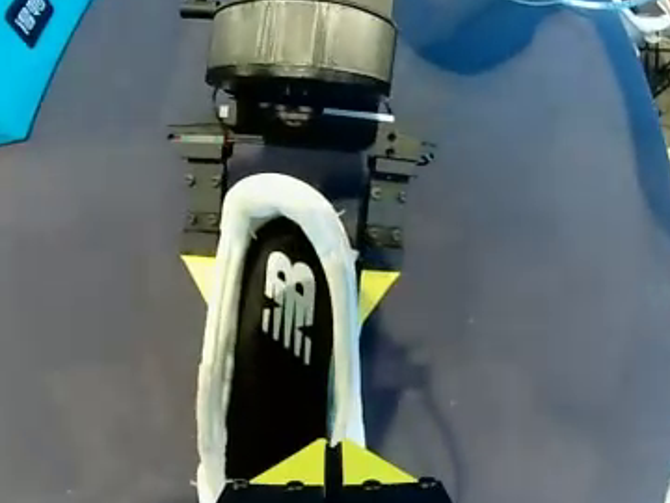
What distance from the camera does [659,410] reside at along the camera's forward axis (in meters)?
0.247

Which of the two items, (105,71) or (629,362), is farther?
(105,71)

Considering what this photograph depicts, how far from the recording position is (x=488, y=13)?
32.5cm

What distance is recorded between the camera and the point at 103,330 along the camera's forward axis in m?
0.244

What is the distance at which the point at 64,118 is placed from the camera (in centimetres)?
28.0

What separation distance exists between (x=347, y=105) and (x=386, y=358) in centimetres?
16.1

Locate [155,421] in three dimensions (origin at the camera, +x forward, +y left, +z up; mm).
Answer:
(232, 124, -114)

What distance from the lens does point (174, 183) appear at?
26.9cm

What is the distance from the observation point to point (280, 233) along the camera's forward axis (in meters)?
0.215

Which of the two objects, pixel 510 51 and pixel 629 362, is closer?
pixel 629 362

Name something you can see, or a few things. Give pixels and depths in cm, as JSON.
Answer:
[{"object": "insole", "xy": [283, 339], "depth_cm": 20.8}]

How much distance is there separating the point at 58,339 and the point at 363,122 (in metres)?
0.262

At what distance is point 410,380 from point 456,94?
0.748ft

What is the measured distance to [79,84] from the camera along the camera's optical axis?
28.8cm

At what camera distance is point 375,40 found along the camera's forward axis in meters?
0.113

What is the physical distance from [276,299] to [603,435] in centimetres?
28.2

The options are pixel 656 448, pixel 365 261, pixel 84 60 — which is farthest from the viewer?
pixel 84 60

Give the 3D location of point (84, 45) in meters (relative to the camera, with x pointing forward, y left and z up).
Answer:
(0.299, 0.249, 0.215)
